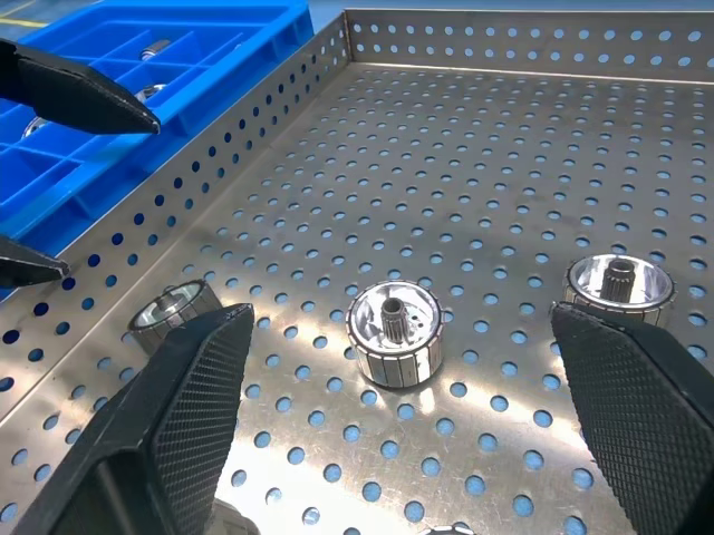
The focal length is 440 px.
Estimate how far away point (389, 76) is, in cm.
38.1
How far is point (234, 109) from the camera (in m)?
0.296
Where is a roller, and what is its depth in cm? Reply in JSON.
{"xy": [394, 331], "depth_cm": 17.4}
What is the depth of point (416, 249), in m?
0.239
